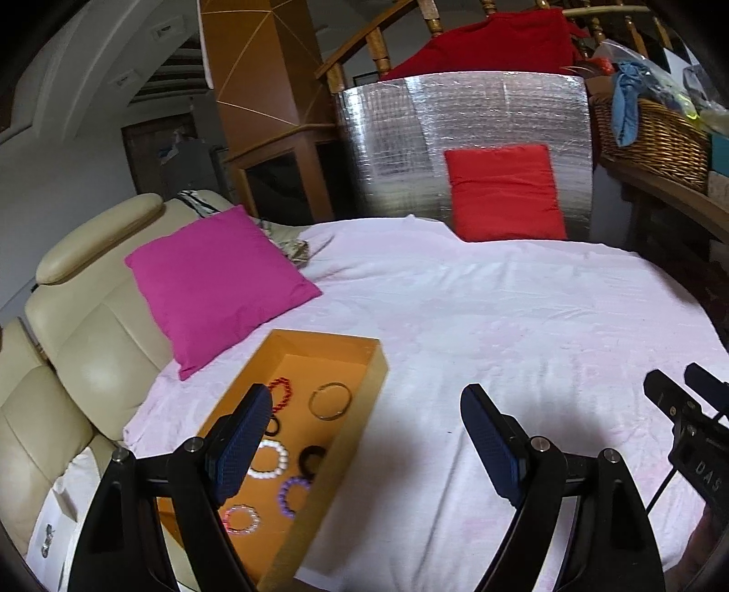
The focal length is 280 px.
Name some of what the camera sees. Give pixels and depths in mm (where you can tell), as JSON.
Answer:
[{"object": "black ring", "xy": [312, 459]}, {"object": "red cushion", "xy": [503, 191], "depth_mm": 797}, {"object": "magenta cushion", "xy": [218, 282], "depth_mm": 566}, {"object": "cream sofa", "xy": [82, 328]}, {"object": "open orange box", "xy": [364, 364]}, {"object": "white-covered table", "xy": [501, 318], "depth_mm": 444}]

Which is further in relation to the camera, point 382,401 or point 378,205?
point 378,205

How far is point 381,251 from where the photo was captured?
0.74 m

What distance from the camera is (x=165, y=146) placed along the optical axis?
3.00 metres

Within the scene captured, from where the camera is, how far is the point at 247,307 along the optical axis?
57.6 centimetres

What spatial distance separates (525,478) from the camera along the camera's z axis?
0.203ft

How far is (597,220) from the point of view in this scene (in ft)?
2.66

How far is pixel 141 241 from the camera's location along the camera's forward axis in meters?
0.64

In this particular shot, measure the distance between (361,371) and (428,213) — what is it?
901 mm

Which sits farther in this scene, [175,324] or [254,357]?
[175,324]

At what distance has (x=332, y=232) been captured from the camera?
80.8 centimetres

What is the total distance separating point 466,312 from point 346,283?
33.9 cm

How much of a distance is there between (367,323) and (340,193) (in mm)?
761

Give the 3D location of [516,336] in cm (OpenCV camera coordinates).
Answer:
(24.3, 3.8, 40.0)

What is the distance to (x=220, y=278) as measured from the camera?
0.57m

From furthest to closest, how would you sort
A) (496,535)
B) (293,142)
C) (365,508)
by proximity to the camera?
(293,142), (365,508), (496,535)

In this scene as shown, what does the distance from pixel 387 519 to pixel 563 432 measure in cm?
22.7

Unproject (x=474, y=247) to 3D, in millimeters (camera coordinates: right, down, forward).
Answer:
(301, -180, 709)
